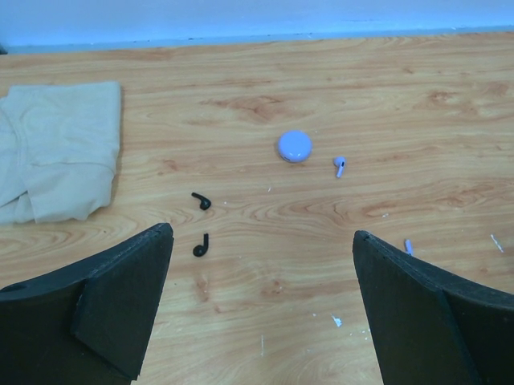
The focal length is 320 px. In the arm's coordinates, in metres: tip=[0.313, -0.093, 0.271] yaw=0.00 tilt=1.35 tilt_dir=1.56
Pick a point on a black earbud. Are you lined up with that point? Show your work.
Black earbud: pixel (198, 252)
Going straight down, the gripper lands at: (252, 308)
Gap right in the picture: about -0.070 m
Gap up in the picture: about 0.065 m
Picture right, in the arm's axes = (cos(yaw), sin(yaw)) = (cos(0.00), sin(0.00)) = (1.000, 0.000)
Picture up, in the arm's axes = (-sin(yaw), cos(yaw)) = (0.000, 1.000)
Move = gap right * picture right + gap up * picture up = -0.070 * (1.000, 0.000) + 0.065 * (0.000, 1.000) = (-0.070, 0.065) m
Target = tip + move = (0.313, -0.093) + (-0.070, 0.065) = (0.243, -0.028) m
Distance to move = sqrt((-0.070)^2 + 0.065^2) = 0.096 m
Lined up (within 0.02 m)? 0.096 >= 0.02, so no
